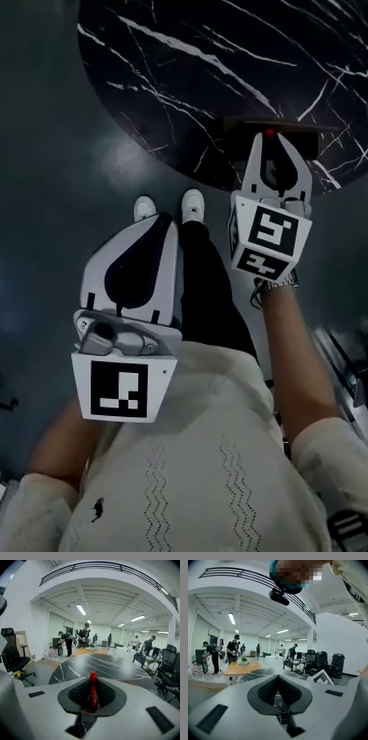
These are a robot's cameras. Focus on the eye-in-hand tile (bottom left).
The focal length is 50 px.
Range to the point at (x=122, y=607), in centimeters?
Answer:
215.9 centimeters
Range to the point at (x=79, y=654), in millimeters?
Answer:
1508 millimeters
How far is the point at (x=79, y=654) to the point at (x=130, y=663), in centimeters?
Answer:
126.9 centimeters
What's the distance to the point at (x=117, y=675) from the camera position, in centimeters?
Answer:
36.0 centimeters
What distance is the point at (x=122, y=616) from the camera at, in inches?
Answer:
125.7 inches
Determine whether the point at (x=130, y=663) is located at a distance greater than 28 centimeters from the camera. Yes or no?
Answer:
Yes
